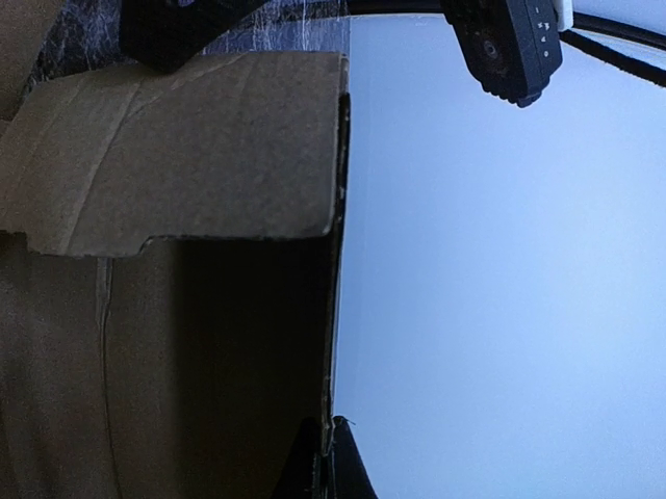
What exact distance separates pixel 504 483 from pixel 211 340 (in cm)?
77.7

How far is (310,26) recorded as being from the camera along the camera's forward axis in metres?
0.374

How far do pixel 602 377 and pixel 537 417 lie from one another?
0.538ft

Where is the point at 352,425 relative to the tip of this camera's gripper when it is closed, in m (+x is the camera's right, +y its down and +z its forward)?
(0.058, 0.299, 0.563)

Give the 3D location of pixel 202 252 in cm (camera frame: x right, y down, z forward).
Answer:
(-5.2, 0.1, 14.8)

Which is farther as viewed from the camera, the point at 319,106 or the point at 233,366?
the point at 233,366

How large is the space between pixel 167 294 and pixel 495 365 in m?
0.638

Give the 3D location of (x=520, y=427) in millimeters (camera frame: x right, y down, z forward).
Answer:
(401, 360, 587)

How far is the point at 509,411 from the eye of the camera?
0.594m

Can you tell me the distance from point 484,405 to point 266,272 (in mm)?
646

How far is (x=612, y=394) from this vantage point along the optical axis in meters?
0.541

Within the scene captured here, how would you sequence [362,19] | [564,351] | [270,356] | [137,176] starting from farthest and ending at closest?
[362,19] > [564,351] > [270,356] > [137,176]

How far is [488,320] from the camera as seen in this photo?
1.997ft

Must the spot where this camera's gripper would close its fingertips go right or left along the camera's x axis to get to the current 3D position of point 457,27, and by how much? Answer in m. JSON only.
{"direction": "right", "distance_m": 0.050}

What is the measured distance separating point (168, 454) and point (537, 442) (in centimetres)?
74.4

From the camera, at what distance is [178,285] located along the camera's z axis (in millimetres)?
148

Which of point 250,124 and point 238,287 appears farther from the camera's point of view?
point 238,287

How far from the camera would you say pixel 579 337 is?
567 mm

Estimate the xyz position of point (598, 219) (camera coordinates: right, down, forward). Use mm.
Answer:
(548, -62, 561)

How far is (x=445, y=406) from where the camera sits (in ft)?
2.036

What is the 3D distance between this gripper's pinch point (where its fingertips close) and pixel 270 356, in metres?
0.050

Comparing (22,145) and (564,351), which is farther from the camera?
(564,351)

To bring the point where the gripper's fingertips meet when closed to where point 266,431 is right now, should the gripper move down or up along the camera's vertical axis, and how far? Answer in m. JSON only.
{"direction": "down", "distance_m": 0.023}

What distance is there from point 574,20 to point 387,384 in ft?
2.932

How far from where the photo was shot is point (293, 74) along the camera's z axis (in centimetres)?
7.6

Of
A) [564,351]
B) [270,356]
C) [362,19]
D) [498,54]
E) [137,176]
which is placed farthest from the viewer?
[362,19]

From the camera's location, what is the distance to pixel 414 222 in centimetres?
64.0
